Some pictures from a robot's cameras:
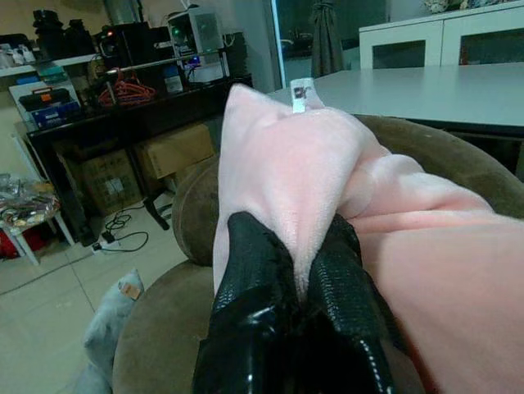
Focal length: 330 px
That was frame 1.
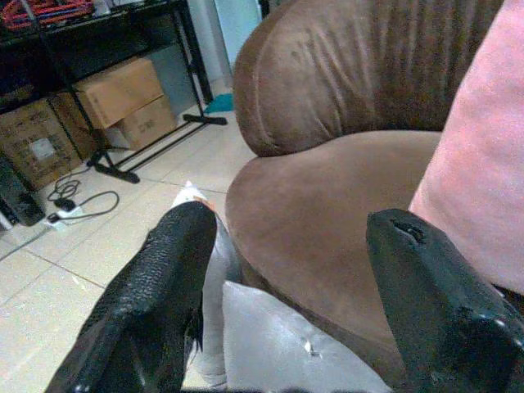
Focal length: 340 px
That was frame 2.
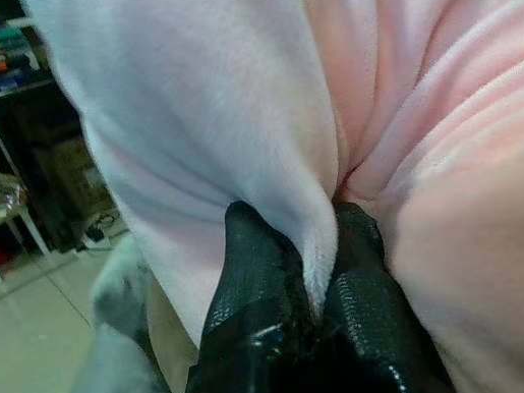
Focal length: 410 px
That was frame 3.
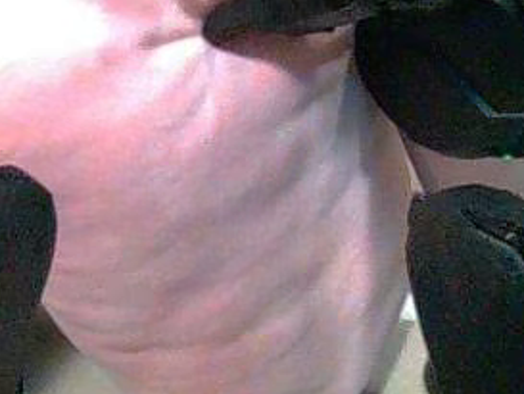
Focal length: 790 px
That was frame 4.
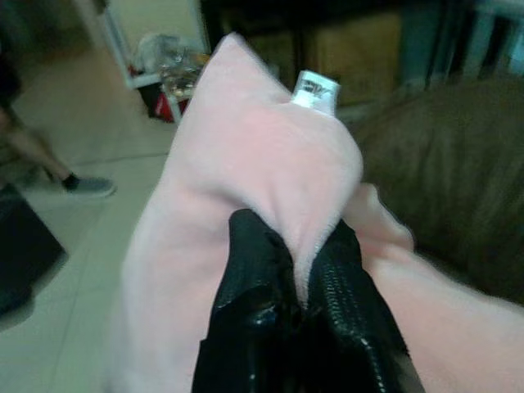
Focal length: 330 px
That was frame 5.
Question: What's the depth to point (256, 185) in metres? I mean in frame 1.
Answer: 0.089 m.

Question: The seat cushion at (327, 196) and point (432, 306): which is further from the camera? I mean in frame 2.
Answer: I think the seat cushion at (327, 196).

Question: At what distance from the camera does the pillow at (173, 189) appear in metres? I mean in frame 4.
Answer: About 0.300 m from the camera.

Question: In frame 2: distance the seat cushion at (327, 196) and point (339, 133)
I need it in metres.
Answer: I get 0.290 m.

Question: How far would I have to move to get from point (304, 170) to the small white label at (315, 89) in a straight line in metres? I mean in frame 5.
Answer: About 0.037 m.

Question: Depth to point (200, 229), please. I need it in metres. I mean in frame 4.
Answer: Close to 0.322 m.

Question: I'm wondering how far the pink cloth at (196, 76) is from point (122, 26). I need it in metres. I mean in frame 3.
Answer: 0.015 m

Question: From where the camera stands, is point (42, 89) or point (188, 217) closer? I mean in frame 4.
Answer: Point (42, 89) is the nearer one.

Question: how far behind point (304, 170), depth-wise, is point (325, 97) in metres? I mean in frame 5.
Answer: by 0.021 m

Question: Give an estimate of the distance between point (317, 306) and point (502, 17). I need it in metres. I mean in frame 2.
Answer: Roughly 0.371 m in a straight line.

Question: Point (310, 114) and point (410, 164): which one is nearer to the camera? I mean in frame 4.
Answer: The nearer one is point (310, 114).

